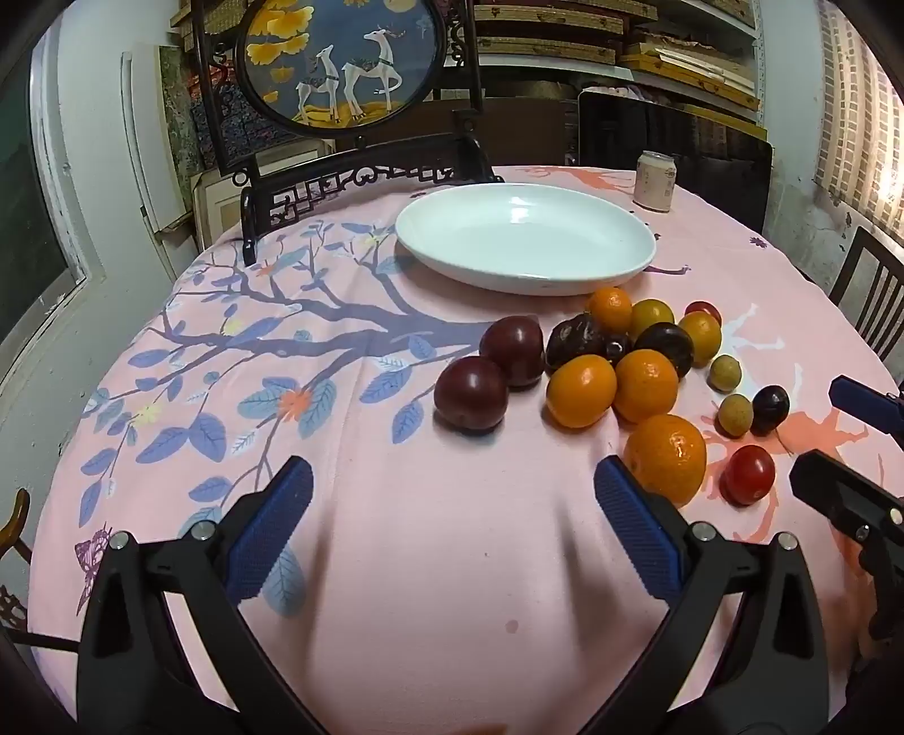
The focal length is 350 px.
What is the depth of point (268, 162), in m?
1.020
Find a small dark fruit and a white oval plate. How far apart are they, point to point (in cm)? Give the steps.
Small dark fruit: at (472, 389), depth: about 16.8 cm
White oval plate: at (509, 238), depth: about 34.7 cm
Gap across the image: about 15.0 cm
Depth gap = 34.7 - 16.8 = 17.9 cm
Distance = sqrt(gap across the image^2 + depth gap^2) = sqrt(15.0^2 + 17.9^2) = 23.4 cm
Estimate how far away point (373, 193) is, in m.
0.518
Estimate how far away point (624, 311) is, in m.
0.208
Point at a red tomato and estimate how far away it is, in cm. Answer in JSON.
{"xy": [707, 307], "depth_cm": 21.4}
